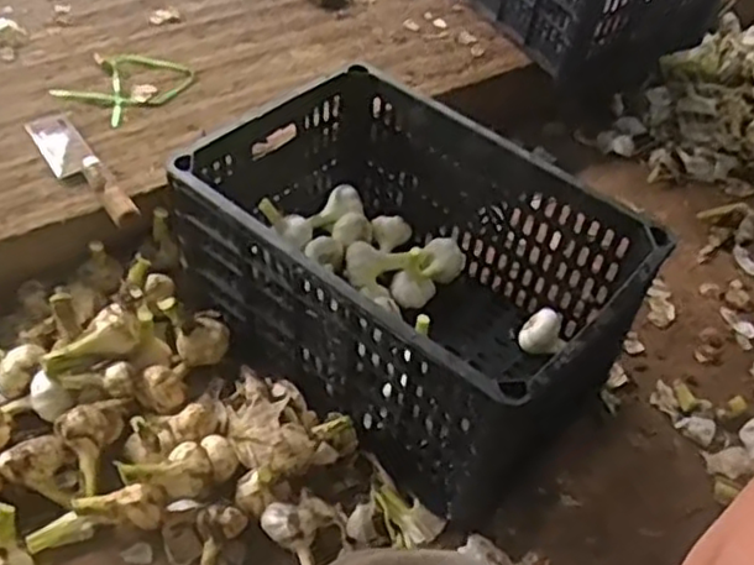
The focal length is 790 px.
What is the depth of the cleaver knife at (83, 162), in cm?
92.1
